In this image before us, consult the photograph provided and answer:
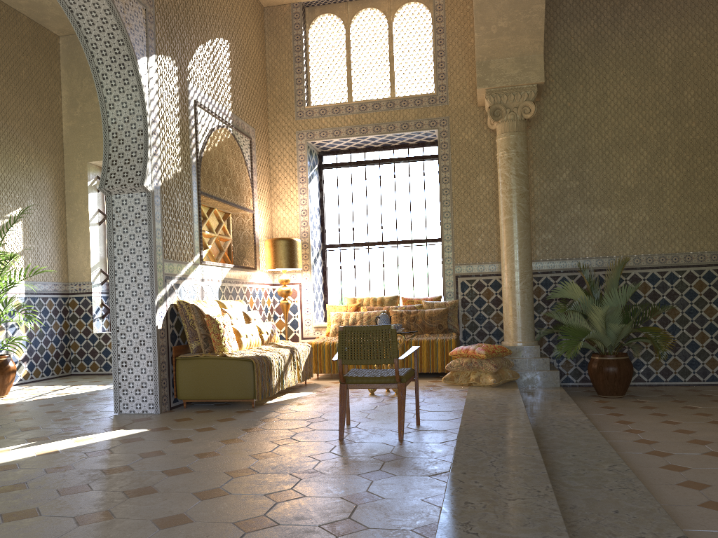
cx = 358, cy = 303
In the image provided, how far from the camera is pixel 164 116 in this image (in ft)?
29.9

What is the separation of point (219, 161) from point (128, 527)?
7.95 m

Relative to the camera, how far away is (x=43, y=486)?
205 inches

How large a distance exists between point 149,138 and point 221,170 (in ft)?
7.94

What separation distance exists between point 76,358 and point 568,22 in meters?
12.9

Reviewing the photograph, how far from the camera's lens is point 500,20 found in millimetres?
10995

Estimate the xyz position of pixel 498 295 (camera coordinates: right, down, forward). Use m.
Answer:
(2.82, -0.17, 12.57)

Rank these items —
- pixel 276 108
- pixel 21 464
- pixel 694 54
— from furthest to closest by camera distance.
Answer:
1. pixel 276 108
2. pixel 694 54
3. pixel 21 464

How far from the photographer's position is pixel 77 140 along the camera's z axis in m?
14.5

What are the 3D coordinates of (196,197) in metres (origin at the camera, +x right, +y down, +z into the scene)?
(-2.62, -1.72, 10.04)

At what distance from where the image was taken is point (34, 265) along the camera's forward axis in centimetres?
1352

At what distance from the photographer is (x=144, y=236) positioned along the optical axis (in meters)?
8.67

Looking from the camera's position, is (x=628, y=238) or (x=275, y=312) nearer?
(x=628, y=238)

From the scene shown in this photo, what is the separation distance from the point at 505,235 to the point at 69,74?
35.3 feet

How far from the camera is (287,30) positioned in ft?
44.1

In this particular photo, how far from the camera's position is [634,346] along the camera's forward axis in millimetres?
11415

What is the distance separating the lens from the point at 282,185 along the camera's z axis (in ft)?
44.2

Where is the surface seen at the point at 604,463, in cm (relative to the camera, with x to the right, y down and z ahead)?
(236, 154, 597)

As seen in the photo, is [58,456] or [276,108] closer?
[58,456]

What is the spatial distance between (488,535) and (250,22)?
11871mm

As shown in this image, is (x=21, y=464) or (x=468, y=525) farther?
(x=21, y=464)

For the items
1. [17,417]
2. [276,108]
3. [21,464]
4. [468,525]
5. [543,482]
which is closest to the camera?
[468,525]

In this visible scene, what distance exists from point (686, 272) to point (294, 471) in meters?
9.60
